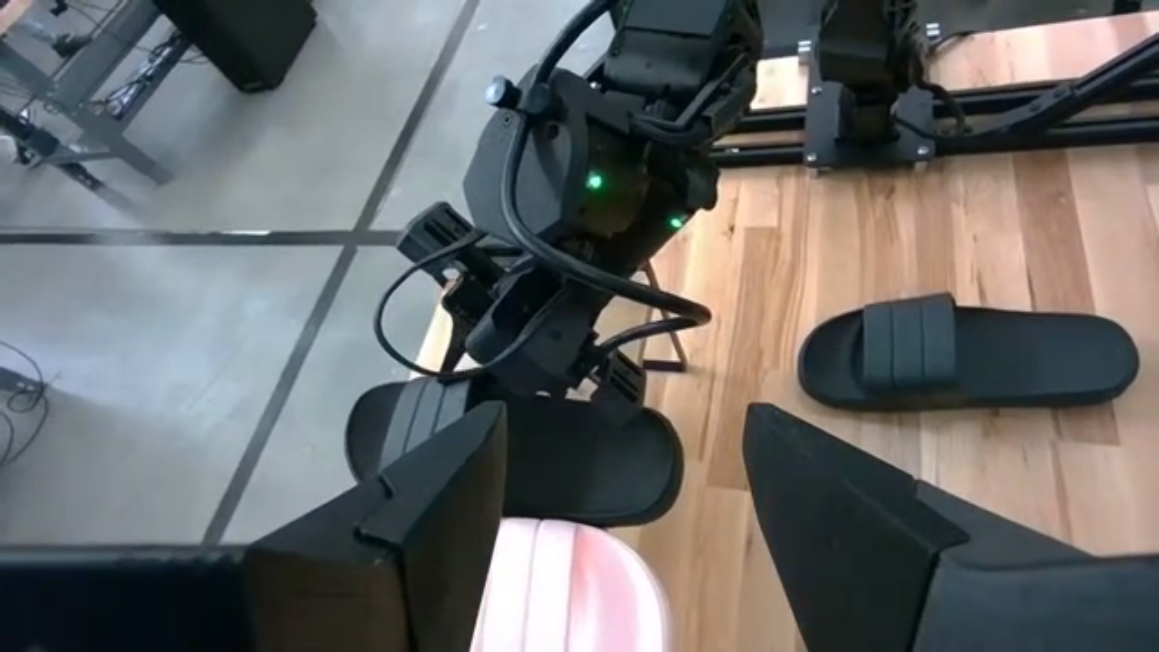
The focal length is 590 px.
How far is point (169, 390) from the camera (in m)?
2.164
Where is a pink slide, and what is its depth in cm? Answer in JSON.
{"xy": [573, 598], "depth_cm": 32.4}
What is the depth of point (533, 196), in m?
0.270
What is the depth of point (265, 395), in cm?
200.2
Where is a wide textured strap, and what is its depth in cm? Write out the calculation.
Location: (908, 326)
Edge pixels: (908, 299), (908, 392)
Apparent span = 392 − 299 = 93 px
True span ≈ 8.0 cm
Distance = focal length × true span ÷ apparent span = 590 × 8.0 ÷ 93 = 50.8 cm
